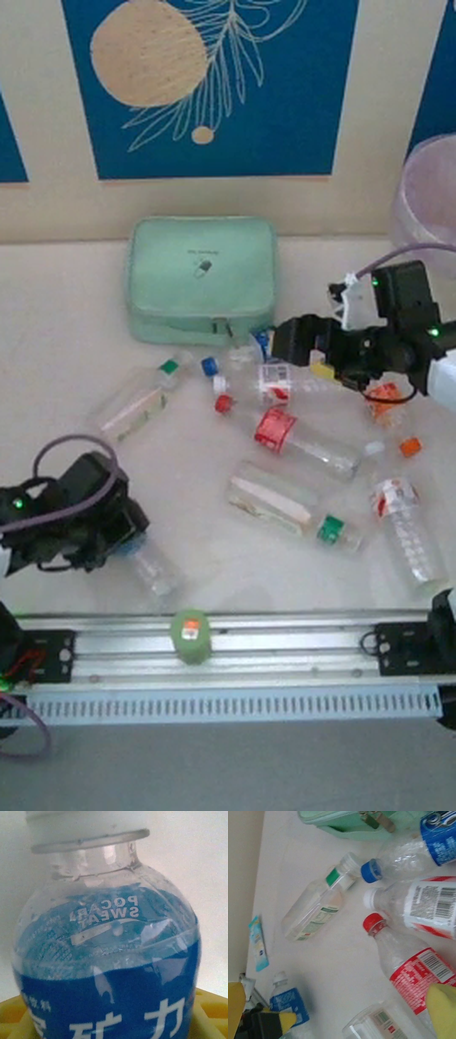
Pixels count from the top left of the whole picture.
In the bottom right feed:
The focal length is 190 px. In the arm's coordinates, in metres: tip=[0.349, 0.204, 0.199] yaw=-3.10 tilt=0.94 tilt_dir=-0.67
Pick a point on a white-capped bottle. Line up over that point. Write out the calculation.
White-capped bottle: pixel (434, 908)
Spot straight below the gripper: (431, 967)
Offset right in the picture ~ 0.007 m
Offset up in the picture ~ 0.057 m
Picture right, in the arm's axes = (cos(yaw), sin(yaw)) = (cos(-3.10), sin(-3.10)) = (-0.999, -0.042)
Picture up, in the arm's axes = (-sin(yaw), cos(yaw)) = (0.042, -0.999)
Move = offset right * picture right + offset up * picture up = 0.007 * (-0.999, -0.042) + 0.057 * (0.042, -0.999) = (-0.005, -0.057) m
New position = tip + move = (0.349, 0.204) + (-0.005, -0.057) = (0.344, 0.147) m
Distance to move = sqrt((-0.005)**2 + (-0.057)**2) = 0.057 m
Lined up before the move (within 0.02 m)? 0.057 >= 0.02, so no
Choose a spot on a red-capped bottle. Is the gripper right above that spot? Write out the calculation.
Red-capped bottle: pixel (414, 965)
Spot straight below the gripper: (431, 967)
Offset right in the picture ~ -0.014 m
Offset up in the picture ~ 0.001 m
Picture right, in the arm's axes = (cos(yaw), sin(yaw)) = (cos(-3.10), sin(-3.10)) = (-0.999, -0.042)
Picture up, in the arm's axes = (-sin(yaw), cos(yaw)) = (0.042, -0.999)
Move = offset right * picture right + offset up * picture up = -0.014 * (-0.999, -0.042) + 0.001 * (0.042, -0.999) = (0.014, 0.000) m
New position = tip + move = (0.349, 0.204) + (0.014, 0.000) = (0.363, 0.204) m
Distance to move = sqrt(0.014**2 + 0.000**2) = 0.014 m
Lined up (within 0.02 m)? 0.014 < 0.02, so yes
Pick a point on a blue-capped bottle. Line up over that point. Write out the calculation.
Blue-capped bottle: pixel (429, 837)
Spot straight below the gripper: (431, 967)
Offset right in the picture ~ 0.005 m
Offset up in the picture ~ 0.131 m
Picture right, in the arm's axes = (cos(yaw), sin(yaw)) = (cos(-3.10), sin(-3.10)) = (-0.999, -0.042)
Picture up, in the arm's axes = (-sin(yaw), cos(yaw)) = (0.042, -0.999)
Move = offset right * picture right + offset up * picture up = 0.005 * (-0.999, -0.042) + 0.131 * (0.042, -0.999) = (0.001, -0.131) m
New position = tip + move = (0.349, 0.204) + (0.001, -0.131) = (0.350, 0.073) m
Distance to move = sqrt(0.001**2 + (-0.131)**2) = 0.131 m
Lined up before the move (within 0.02 m)? 0.131 >= 0.02, so no
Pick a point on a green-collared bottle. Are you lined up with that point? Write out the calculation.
Green-collared bottle: pixel (320, 906)
Spot straight below the gripper: (431, 967)
Offset right in the picture ~ -0.175 m
Offset up in the picture ~ 0.084 m
Picture right, in the arm's axes = (cos(yaw), sin(yaw)) = (cos(-3.10), sin(-3.10)) = (-0.999, -0.042)
Picture up, in the arm's axes = (-sin(yaw), cos(yaw)) = (0.042, -0.999)
Move = offset right * picture right + offset up * picture up = -0.175 * (-0.999, -0.042) + 0.084 * (0.042, -0.999) = (0.178, -0.077) m
New position = tip + move = (0.349, 0.204) + (0.178, -0.077) = (0.527, 0.127) m
Distance to move = sqrt(0.178**2 + (-0.077)**2) = 0.194 m
Lined up (within 0.02 m)? 0.194 >= 0.02, so no
